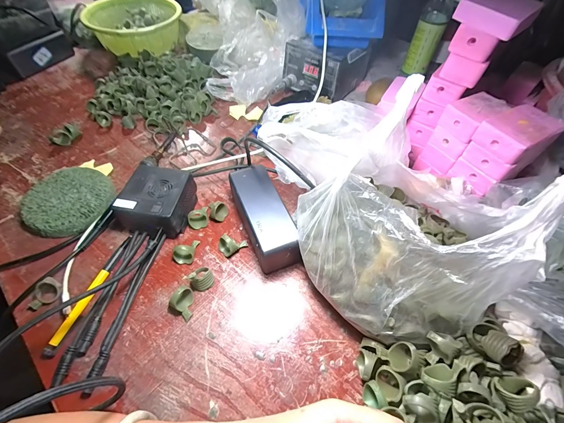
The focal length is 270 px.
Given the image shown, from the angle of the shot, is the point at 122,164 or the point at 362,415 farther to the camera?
the point at 122,164

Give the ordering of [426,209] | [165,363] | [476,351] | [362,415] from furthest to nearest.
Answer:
[426,209] → [165,363] → [476,351] → [362,415]

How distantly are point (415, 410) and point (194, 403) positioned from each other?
7.59 inches

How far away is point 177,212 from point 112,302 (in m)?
0.121

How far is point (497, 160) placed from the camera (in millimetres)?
309

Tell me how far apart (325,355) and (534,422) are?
169 millimetres

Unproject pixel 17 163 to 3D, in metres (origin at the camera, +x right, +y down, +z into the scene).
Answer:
(-0.425, -0.077, 0.436)

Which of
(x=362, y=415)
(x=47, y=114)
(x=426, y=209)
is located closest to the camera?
(x=362, y=415)

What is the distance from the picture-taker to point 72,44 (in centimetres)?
66.7

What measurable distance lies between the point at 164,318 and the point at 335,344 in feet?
0.610

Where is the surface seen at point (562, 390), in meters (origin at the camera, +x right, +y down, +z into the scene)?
(0.235, 0.150, 0.227)

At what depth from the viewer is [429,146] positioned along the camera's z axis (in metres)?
0.388

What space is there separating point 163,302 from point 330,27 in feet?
1.569

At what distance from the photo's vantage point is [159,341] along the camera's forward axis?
0.928 feet

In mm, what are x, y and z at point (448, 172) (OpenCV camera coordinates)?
(227, -54, 368)

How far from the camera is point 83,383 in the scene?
0.534 feet

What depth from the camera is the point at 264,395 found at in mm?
256

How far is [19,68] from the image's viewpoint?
1.969 feet

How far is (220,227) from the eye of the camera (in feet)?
1.212

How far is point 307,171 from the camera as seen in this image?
0.350 metres

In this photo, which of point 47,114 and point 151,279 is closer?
point 151,279

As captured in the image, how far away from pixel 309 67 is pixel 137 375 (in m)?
0.520

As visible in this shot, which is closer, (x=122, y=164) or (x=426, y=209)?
(x=426, y=209)
